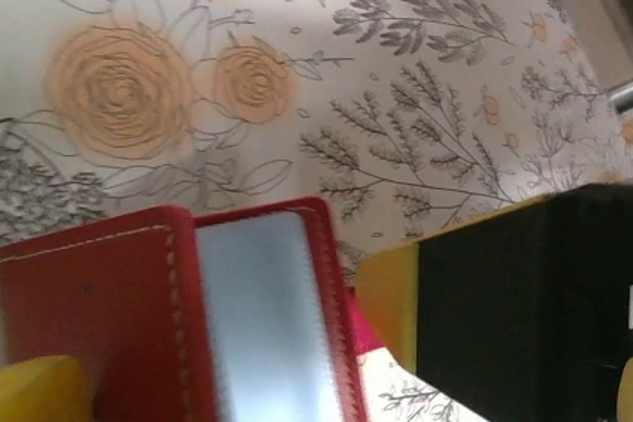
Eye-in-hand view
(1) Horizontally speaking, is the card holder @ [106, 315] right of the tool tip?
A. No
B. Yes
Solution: A. No
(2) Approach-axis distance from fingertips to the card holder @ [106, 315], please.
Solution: 0.3 in
